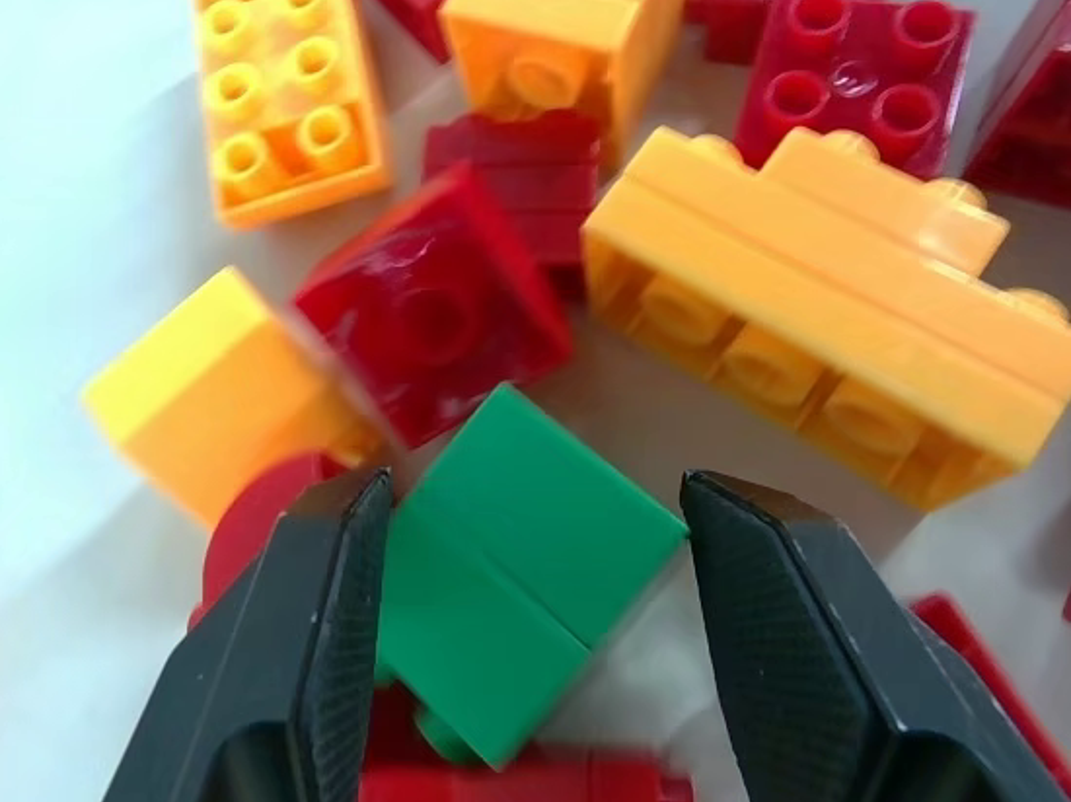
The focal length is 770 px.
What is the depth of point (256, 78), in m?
0.130
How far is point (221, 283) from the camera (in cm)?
11.5
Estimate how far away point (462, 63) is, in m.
0.124
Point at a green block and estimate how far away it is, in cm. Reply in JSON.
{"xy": [546, 509], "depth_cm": 9.5}
